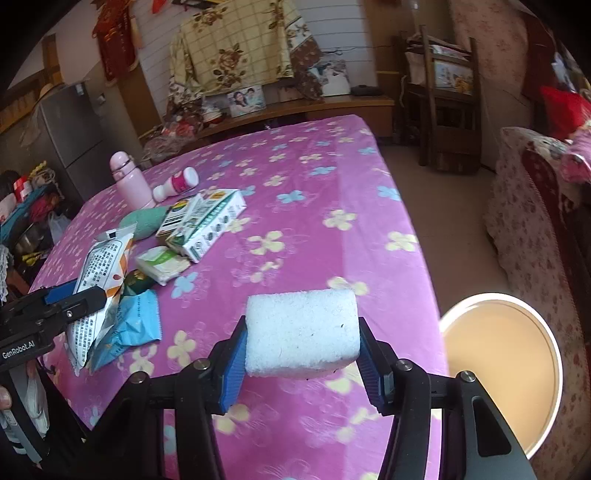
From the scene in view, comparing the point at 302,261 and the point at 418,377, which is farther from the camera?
the point at 302,261

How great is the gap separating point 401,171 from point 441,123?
0.46 metres

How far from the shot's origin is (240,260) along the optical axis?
0.26m

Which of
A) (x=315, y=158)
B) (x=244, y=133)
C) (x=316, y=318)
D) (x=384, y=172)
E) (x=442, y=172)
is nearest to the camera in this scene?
(x=316, y=318)

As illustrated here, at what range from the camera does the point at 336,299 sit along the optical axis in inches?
4.21

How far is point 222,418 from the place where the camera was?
0.14 metres

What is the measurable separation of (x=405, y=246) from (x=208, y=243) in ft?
0.79

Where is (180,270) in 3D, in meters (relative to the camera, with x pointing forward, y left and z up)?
(0.260, 0.150, -0.013)

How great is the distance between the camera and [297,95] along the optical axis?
50.94 inches

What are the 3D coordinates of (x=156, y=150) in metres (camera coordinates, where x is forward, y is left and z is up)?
(1.245, 1.016, 0.782)

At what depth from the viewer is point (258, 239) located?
0.925 ft

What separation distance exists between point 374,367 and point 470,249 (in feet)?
2.98

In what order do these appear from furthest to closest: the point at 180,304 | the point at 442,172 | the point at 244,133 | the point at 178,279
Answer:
the point at 244,133
the point at 442,172
the point at 178,279
the point at 180,304

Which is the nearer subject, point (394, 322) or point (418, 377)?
point (418, 377)

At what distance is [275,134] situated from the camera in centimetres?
60.9

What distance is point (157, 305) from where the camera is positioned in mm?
234

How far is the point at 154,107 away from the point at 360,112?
1.65 meters

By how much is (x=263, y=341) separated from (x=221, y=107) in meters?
1.77

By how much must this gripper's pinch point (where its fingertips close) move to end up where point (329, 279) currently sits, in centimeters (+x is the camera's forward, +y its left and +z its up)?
(9.0, -2.8, 1.8)

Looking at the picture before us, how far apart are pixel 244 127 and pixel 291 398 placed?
1576mm

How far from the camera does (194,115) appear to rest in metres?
1.23

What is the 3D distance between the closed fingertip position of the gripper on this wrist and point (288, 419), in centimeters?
8.3

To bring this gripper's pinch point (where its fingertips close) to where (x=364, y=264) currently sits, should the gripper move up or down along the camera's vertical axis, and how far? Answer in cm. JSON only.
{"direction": "up", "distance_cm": 3.2}

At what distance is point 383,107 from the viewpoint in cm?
106.6

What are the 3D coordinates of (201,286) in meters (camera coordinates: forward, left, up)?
(0.247, 0.114, -0.030)

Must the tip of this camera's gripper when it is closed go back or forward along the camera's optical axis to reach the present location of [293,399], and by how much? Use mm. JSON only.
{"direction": "forward", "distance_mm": 20}
